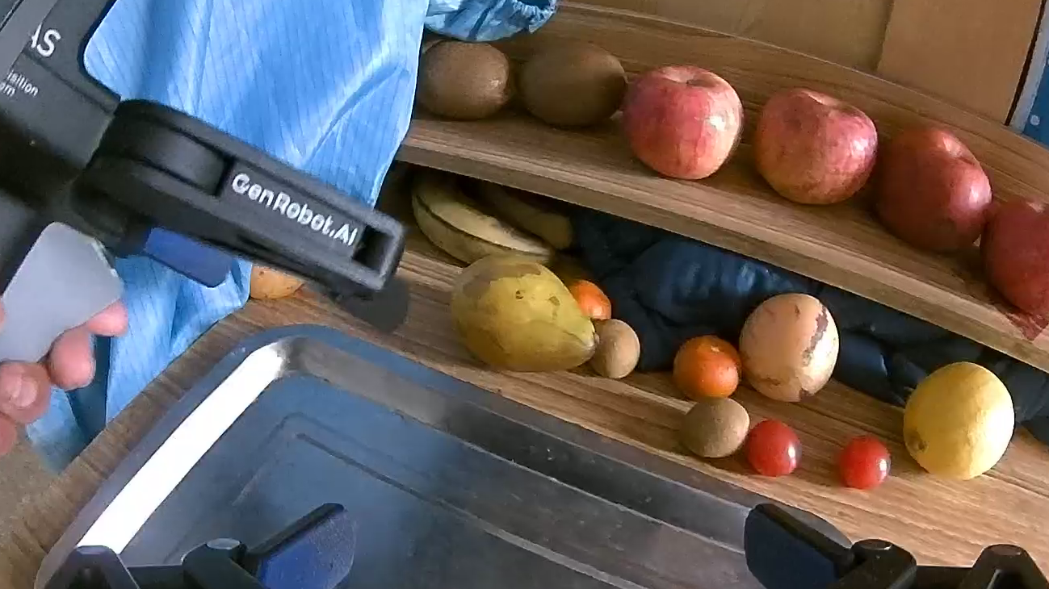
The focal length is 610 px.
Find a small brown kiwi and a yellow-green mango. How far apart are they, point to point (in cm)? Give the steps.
Small brown kiwi: pixel (714, 428), depth ≈ 25.6 cm
Yellow-green mango: pixel (522, 315), depth ≈ 26.3 cm
Difference across the image ≈ 9.6 cm
Depth difference = 26.3 - 25.6 = 0.7 cm
Total distance = √(difference across the image² + depth difference²) = √(9.6² + 0.7²) = 9.6 cm
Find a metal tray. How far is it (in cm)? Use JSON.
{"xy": [462, 398], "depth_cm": 26.1}
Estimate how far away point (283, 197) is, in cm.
10.2
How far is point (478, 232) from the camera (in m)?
0.337
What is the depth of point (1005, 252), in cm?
23.8
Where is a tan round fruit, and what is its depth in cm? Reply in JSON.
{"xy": [789, 347], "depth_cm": 26.3}
